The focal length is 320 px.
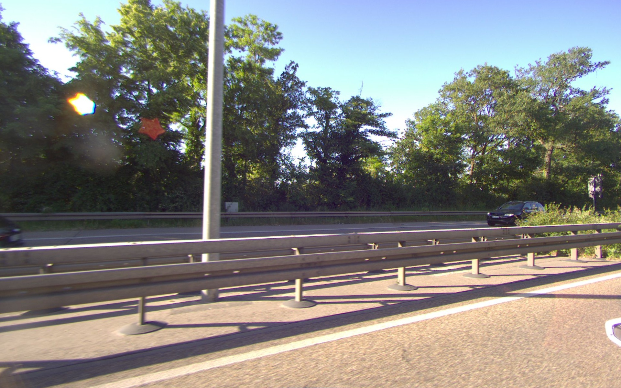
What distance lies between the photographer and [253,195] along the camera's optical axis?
84.3 ft

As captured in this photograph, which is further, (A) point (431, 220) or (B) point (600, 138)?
(B) point (600, 138)

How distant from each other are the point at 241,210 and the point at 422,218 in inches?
547

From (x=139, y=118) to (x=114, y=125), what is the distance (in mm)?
2865

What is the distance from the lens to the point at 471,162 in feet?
117

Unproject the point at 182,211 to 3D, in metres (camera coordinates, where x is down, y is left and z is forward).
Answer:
(0.75, 6.82, 16.63)

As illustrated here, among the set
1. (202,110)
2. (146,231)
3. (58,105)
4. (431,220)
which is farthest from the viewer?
(431,220)

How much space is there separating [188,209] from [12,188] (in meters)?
8.08

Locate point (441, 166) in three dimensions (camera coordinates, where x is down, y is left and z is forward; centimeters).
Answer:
(-274, -1208, 2979)

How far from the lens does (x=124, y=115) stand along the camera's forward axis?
19702mm

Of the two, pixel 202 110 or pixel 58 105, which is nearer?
pixel 202 110

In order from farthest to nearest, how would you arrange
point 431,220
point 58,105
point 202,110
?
point 431,220
point 58,105
point 202,110

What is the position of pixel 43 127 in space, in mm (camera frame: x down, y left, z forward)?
(-3072, 12485, 14742)

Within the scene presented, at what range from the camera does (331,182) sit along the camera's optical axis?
2497 centimetres

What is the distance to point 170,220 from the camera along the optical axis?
16.9 m

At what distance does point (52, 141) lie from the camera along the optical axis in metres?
15.1

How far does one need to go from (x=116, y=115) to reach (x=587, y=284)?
22.9 m

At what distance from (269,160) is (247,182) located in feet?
12.5

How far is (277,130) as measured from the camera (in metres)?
25.3

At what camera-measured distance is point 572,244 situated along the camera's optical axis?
953 cm

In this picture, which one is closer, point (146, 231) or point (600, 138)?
point (146, 231)

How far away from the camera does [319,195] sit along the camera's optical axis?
25.2 meters

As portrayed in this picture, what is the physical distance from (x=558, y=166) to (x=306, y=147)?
98.7 feet
